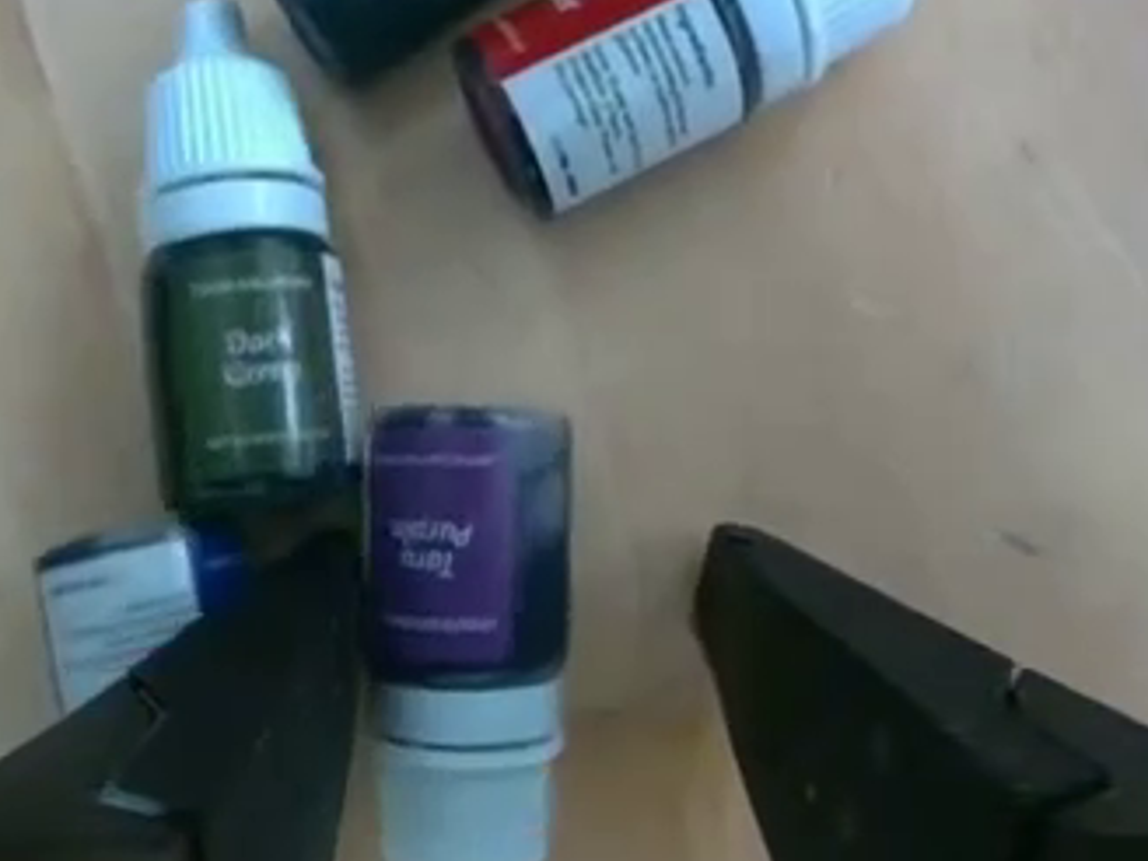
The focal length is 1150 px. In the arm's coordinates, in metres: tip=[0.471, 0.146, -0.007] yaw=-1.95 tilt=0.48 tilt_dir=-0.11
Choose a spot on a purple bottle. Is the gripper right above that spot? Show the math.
Purple bottle: at (460, 561)
Going straight down, the gripper lands at: (564, 593)
Offset right in the picture ≈ -0.008 m
Offset up in the picture ≈ 0.003 m
Picture right, in the arm's axes = (cos(yaw), sin(yaw)) = (cos(-1.95), sin(-1.95)) = (-0.370, -0.929)
Picture up, in the arm's axes = (-sin(yaw), cos(yaw)) = (0.929, -0.370)
Move = offset right · picture right + offset up · picture up = -0.008 · (-0.370, -0.929) + 0.003 · (0.929, -0.370) = (0.006, 0.006) m
Target = tip + move = (0.471, 0.146) + (0.006, 0.006) = (0.477, 0.152) m
Length of the move = √(0.006² + 0.006²) = 0.008 m
Lined up (within 0.02 m)? 0.008 < 0.02, so yes
